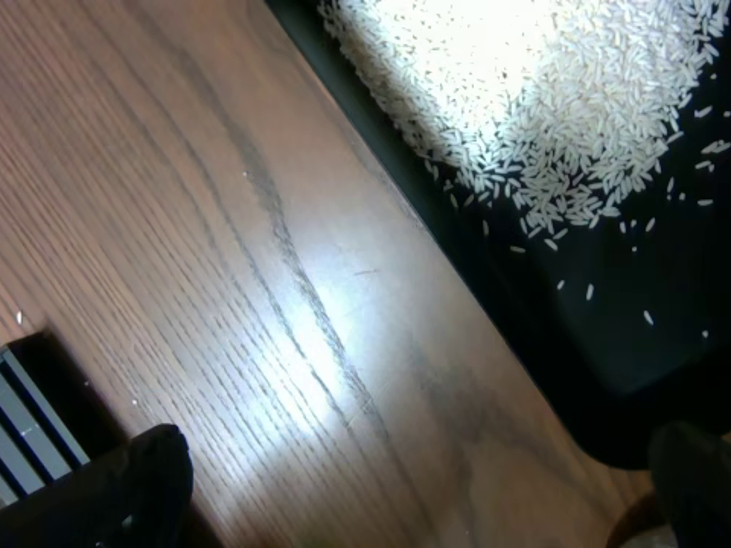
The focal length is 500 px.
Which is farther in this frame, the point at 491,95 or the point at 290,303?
the point at 290,303

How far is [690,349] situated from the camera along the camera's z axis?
198mm

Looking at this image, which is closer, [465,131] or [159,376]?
[465,131]

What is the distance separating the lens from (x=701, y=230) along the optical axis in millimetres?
188

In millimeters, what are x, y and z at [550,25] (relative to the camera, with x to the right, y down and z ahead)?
(73, -98, 188)

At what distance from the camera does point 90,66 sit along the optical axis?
0.243m

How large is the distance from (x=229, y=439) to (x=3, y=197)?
0.168 meters

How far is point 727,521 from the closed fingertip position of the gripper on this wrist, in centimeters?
5.2

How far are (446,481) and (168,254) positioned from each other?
0.176 metres

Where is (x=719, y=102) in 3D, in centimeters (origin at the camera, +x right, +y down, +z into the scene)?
(13.8, -6.7, 17.8)

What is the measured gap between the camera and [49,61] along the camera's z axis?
24.8cm

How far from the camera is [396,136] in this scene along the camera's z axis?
20.9cm

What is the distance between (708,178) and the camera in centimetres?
18.4

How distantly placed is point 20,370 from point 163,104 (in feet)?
0.503

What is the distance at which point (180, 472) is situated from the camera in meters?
0.101

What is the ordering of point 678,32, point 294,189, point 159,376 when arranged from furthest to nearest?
point 159,376 > point 294,189 > point 678,32

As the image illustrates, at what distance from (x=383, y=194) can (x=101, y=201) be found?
0.464 feet

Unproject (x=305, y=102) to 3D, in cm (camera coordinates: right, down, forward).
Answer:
(-2.6, -7.5, 22.1)

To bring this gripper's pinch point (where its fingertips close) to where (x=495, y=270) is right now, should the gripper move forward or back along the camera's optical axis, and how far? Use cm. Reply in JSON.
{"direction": "forward", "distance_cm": 11.7}

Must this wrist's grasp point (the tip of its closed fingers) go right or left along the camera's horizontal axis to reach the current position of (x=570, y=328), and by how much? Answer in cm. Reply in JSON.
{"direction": "right", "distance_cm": 8.1}

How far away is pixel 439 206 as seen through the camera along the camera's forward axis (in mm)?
210

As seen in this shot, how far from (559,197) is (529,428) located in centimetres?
10.8

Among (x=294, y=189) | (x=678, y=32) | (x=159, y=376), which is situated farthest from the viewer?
(x=159, y=376)

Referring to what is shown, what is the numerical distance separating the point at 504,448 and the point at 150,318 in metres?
0.188

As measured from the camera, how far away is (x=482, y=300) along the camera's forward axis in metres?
0.210

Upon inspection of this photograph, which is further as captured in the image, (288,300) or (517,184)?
(288,300)

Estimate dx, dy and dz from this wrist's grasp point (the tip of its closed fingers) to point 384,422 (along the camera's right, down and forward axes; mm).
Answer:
(1, 39, 147)
